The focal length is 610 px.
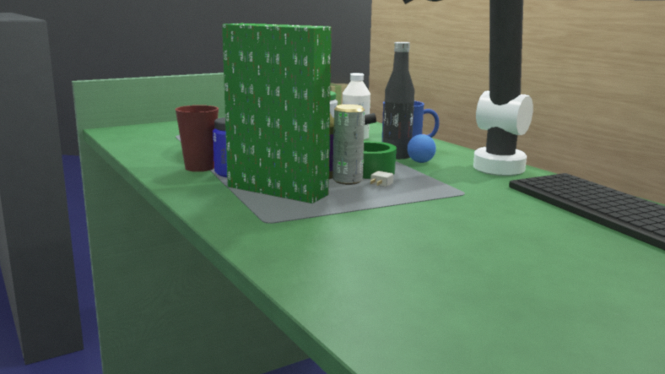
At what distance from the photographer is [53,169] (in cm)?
186.7

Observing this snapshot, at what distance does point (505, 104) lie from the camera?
3.657ft

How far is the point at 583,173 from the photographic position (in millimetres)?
1316

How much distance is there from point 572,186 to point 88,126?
3.642 ft

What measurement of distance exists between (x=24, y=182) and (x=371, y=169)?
1253mm

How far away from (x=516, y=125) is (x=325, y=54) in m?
0.402

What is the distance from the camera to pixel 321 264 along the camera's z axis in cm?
74.7

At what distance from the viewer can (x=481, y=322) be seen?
62.2cm

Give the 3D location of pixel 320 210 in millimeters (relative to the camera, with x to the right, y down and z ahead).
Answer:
(-19, 36, 932)

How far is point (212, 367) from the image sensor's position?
1.859 metres

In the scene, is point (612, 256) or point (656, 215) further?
point (656, 215)

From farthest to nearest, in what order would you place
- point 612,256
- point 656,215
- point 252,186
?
point 252,186 > point 656,215 > point 612,256

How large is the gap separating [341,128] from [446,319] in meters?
0.482

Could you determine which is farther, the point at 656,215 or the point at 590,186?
the point at 590,186

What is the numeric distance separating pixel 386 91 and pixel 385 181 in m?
0.248

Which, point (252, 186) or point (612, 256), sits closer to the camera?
point (612, 256)

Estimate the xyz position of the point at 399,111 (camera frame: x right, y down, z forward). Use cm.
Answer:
(13.4, -15.2, 121.0)

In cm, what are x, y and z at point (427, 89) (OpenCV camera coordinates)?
(26.5, -27.2, 169.6)

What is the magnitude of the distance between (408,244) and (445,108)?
0.906 m

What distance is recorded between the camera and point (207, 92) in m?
1.619

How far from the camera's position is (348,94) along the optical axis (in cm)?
138.4

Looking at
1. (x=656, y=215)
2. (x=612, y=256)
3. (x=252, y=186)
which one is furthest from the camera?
(x=252, y=186)

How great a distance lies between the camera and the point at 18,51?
1731 millimetres
